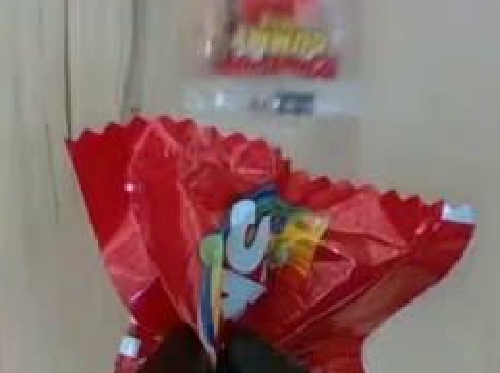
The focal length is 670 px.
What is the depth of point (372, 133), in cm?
16.0
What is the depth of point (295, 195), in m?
0.11
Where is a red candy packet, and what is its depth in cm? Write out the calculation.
Pixel: (256, 245)
Edge pixels: (105, 266), (450, 268)
Span in the image = √((450 − 105)² + (268 − 266)²) = 345 px
Physical span ≈ 5.3 cm
Depth = focal length × physical span / span in the image = 670 × 5.3 / 345 = 10.3 cm
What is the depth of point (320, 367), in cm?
10.9
